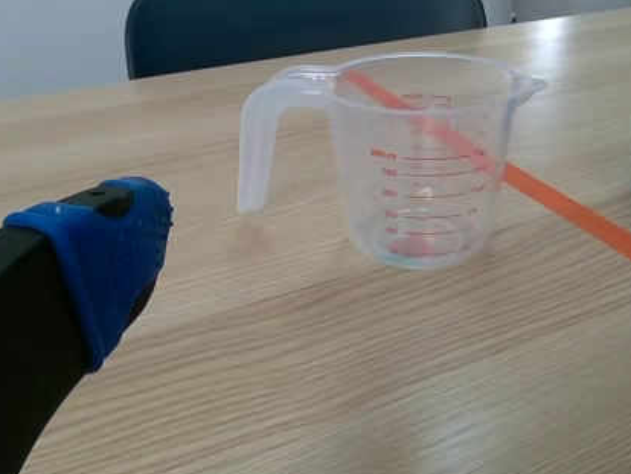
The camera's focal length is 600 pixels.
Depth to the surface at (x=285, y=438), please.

~0.212 m

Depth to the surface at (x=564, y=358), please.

~0.234 m

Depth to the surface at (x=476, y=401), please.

~0.219 m

